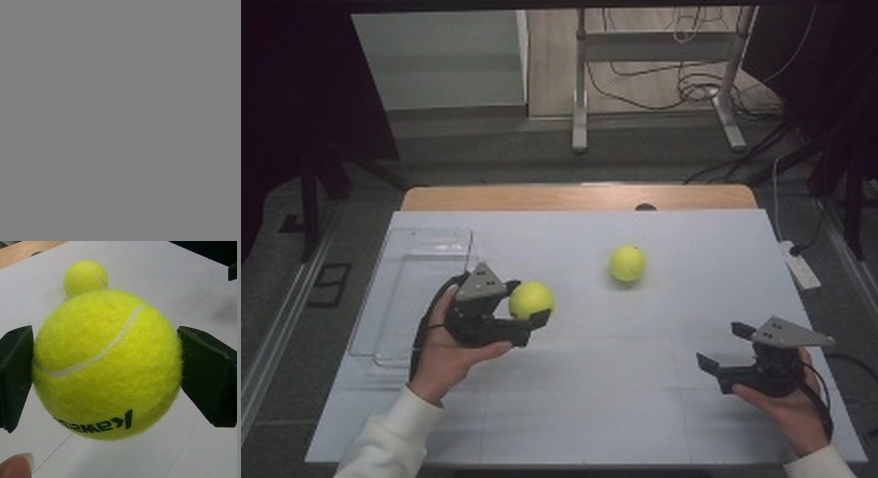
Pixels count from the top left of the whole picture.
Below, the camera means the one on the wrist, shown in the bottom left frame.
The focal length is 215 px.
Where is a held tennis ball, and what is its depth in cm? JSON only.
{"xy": [106, 363], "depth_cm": 8.1}
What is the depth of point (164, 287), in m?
0.388
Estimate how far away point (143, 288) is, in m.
0.380
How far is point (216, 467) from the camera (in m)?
0.207
